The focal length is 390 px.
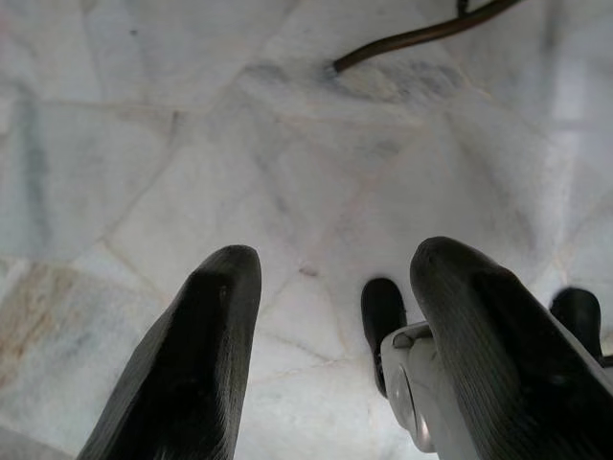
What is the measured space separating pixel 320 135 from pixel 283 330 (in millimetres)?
353

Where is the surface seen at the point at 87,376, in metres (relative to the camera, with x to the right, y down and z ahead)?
(-0.419, 0.275, 0.726)

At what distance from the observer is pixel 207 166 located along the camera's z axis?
0.732 meters

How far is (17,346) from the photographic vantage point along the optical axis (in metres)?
0.747

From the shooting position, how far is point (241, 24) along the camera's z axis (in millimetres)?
785

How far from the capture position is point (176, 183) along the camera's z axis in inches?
29.06

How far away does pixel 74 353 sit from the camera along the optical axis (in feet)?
2.402

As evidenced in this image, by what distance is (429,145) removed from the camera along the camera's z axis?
2.231 feet

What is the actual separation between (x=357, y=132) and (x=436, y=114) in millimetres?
140

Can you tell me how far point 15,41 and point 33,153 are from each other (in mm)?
262

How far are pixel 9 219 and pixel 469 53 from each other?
0.946 m

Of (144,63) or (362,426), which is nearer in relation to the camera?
(362,426)

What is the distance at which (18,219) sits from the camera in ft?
2.565

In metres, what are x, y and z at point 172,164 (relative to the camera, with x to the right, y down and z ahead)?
(-0.265, -0.126, 0.747)

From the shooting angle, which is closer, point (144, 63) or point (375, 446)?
point (375, 446)

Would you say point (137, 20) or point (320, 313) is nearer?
point (320, 313)

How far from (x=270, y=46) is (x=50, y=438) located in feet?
2.798

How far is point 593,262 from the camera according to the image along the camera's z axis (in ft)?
2.088

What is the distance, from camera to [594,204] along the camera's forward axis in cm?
64.4

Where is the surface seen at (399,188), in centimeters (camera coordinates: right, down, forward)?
(15.6, -7.2, 67.9)

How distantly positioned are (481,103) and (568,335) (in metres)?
0.706
